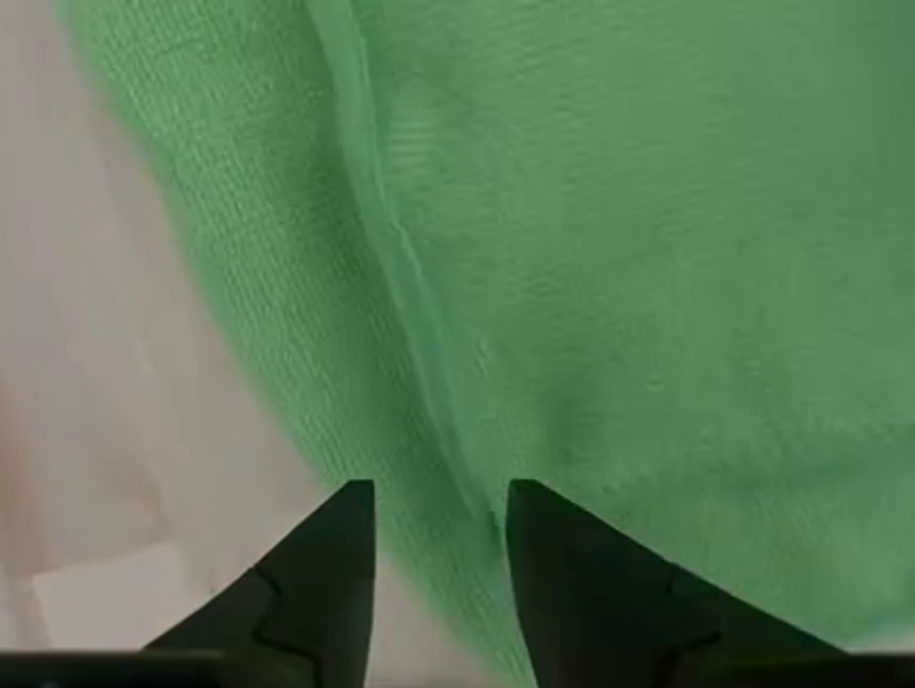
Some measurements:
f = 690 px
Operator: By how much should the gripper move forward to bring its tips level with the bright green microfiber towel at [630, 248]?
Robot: 0.029 meters
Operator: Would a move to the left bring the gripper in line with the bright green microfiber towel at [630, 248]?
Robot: no
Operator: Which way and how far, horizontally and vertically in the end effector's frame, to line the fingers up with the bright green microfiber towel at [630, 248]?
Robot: 0.034 meters right; 0.036 meters up
